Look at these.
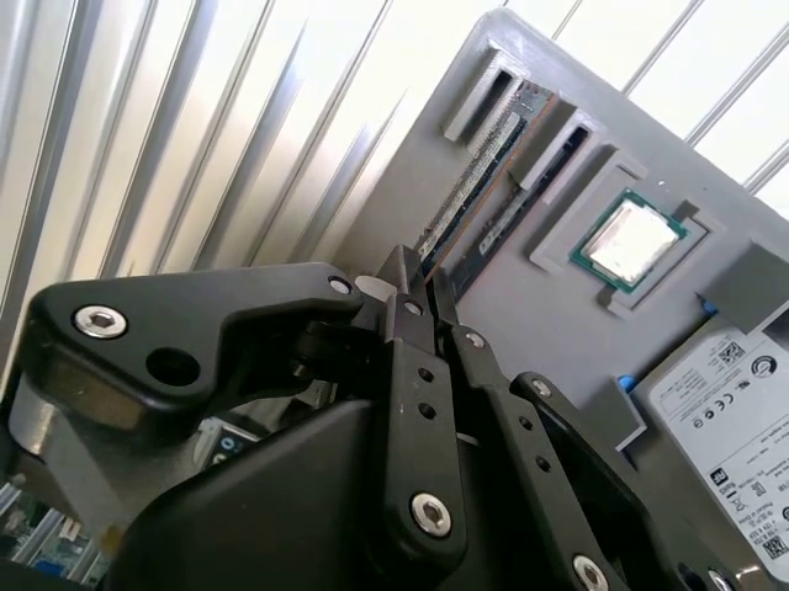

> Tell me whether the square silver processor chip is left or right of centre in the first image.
right
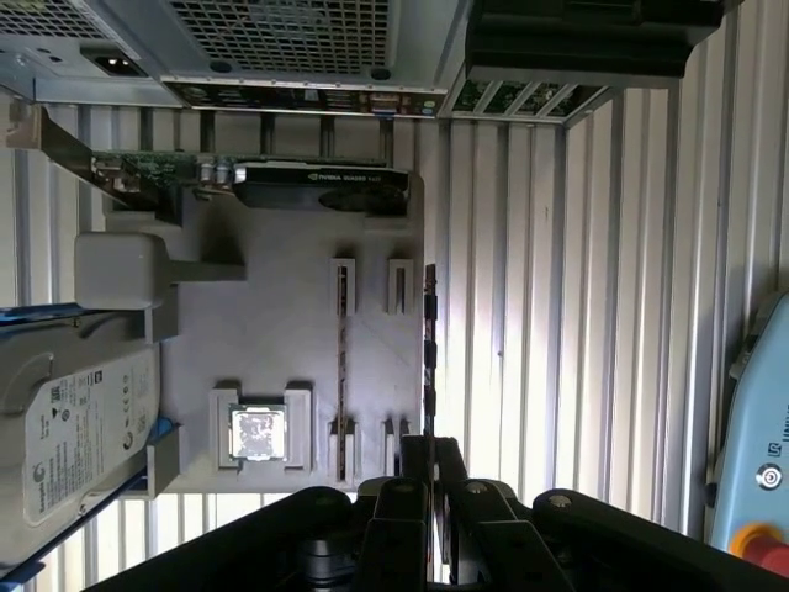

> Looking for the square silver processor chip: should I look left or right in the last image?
left
